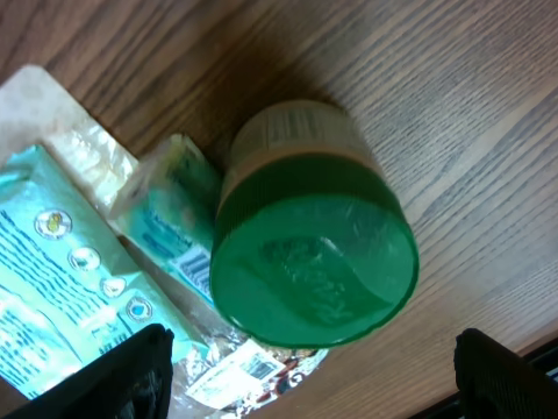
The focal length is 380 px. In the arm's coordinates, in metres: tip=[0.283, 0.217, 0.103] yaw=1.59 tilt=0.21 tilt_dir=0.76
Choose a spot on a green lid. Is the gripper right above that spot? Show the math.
Green lid: pixel (315, 262)
Going straight down, the gripper lands at: (310, 275)
Offset right in the image ≈ 0.002 m
Offset up in the image ≈ 0.005 m
Image right, in the arm's axes = (cos(yaw), sin(yaw)) = (cos(1.59), sin(1.59)) = (-0.019, 1.000)
Image up, in the arm's axes = (-sin(yaw), cos(yaw)) = (-1.000, -0.019)
Move = offset right · image right + offset up · image up = 0.002 · (-0.019, 1.000) + 0.005 · (-1.000, -0.019) = (-0.005, 0.002) m
New position = tip + move = (0.283, 0.217) + (-0.005, 0.002) = (0.278, 0.219) m
Length of the move = √((-0.005)² + 0.002²) = 0.005 m
Lined up (within 0.02 m)? 0.005 < 0.02, so yes
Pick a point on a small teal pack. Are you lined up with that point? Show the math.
Small teal pack: pixel (169, 221)
Going straight down, the gripper lands at: (310, 275)
Offset right in the image ≈ -0.047 m
Offset up in the image ≈ 0.003 m
Image right, in the arm's axes = (cos(yaw), sin(yaw)) = (cos(1.59), sin(1.59)) = (-0.019, 1.000)
Image up, in the arm's axes = (-sin(yaw), cos(yaw)) = (-1.000, -0.019)
Move = offset right · image right + offset up · image up = -0.047 · (-0.019, 1.000) + 0.003 · (-1.000, -0.019) = (-0.002, -0.047) m
New position = tip + move = (0.283, 0.217) + (-0.002, -0.047) = (0.281, 0.170) m
Length of the move = √((-0.002)² + (-0.047)²) = 0.047 m
Lined up (within 0.02 m)? 0.047 ≥ 0.02, so no
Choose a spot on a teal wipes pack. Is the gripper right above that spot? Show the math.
Teal wipes pack: pixel (23, 256)
Going straight down, the gripper lands at: (310, 275)
Offset right in the image ≈ -0.113 m
Offset up in the image ≈ -0.020 m, after correcting for the viewing angle (in raw pixels, the point is above the landing spot)
Image right, in the arm's axes = (cos(yaw), sin(yaw)) = (cos(1.59), sin(1.59)) = (-0.019, 1.000)
Image up, in the arm's axes = (-sin(yaw), cos(yaw)) = (-1.000, -0.019)
Move = offset right · image right + offset up · image up = -0.113 · (-0.019, 1.000) + (-0.020) · (-1.000, -0.019) = (0.022, -0.113) m
New position = tip + move = (0.283, 0.217) + (0.022, -0.113) = (0.305, 0.104) m
Length of the move = √(0.022² + (-0.113)²) = 0.115 m
Lined up (within 0.02 m)? 0.115 ≥ 0.02, so no
